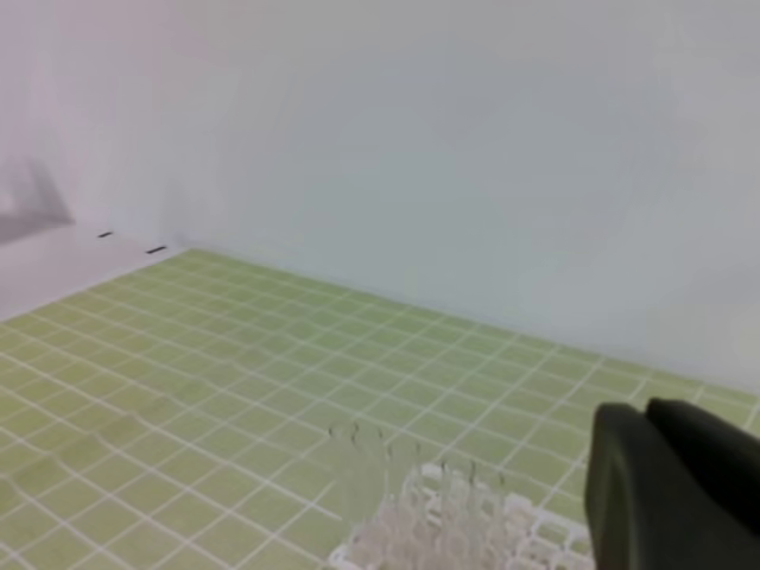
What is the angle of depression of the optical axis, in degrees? 22 degrees
